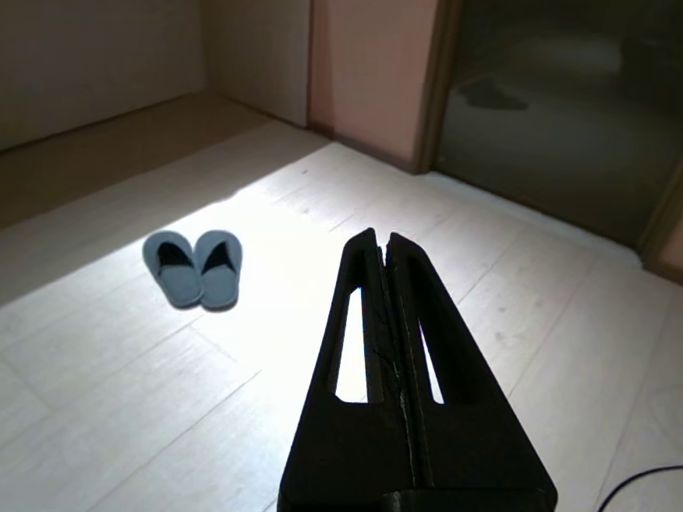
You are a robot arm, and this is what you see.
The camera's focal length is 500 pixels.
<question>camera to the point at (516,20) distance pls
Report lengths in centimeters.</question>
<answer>126.5</answer>
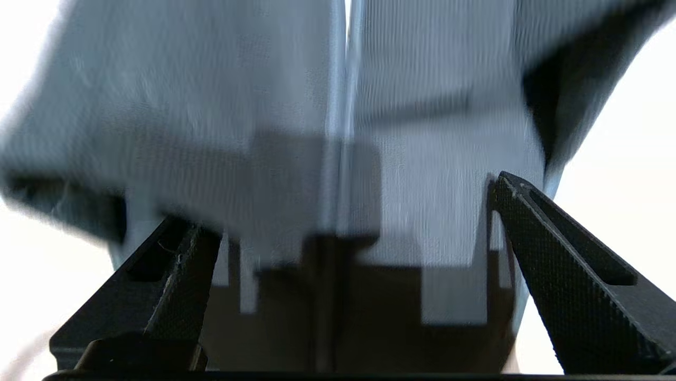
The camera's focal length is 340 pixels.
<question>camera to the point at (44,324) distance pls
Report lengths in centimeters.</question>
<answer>15.0</answer>
